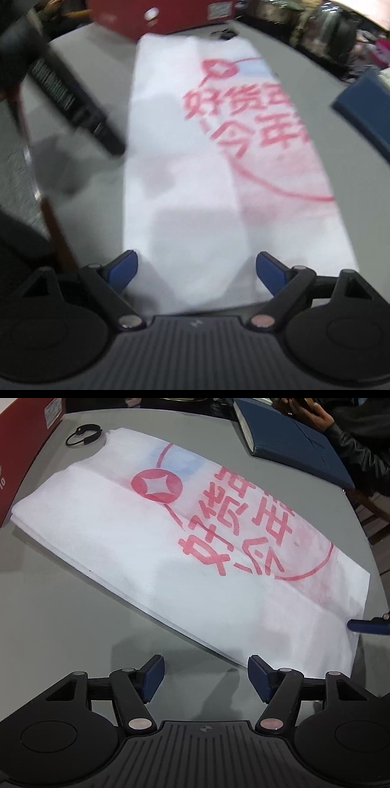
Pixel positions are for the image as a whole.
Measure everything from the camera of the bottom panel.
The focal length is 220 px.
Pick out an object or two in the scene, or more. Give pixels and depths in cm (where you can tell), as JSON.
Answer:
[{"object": "white non-woven shopping bag", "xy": [152, 539], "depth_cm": 19.5}, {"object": "dark jacket", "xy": [386, 437]}, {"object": "grey round table", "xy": [35, 602], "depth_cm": 15.3}, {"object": "dark blue folder", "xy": [290, 446], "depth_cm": 30.3}, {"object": "red box", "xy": [2, 458]}, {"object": "black cord", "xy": [85, 434]}]

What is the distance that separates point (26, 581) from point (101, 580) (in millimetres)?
73

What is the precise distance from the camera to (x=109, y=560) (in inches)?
7.06

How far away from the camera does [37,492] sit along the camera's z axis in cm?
18.2

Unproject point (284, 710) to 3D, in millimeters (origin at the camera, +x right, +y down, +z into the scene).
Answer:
(30, 39, 64)

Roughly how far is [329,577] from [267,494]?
131 mm

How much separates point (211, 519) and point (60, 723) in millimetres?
210

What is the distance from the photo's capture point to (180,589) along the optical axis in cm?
18.6

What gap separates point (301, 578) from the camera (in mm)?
226

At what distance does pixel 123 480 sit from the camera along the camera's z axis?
21.0 cm

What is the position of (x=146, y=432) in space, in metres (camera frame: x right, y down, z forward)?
(-0.070, -0.226, 0.252)

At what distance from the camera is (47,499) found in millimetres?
182

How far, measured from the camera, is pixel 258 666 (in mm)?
115

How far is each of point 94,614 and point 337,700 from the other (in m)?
0.167

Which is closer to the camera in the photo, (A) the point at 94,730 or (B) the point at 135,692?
(A) the point at 94,730

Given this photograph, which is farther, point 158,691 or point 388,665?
point 388,665

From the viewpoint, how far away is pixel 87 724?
56 millimetres

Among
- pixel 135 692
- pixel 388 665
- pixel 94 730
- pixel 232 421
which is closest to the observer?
pixel 94 730
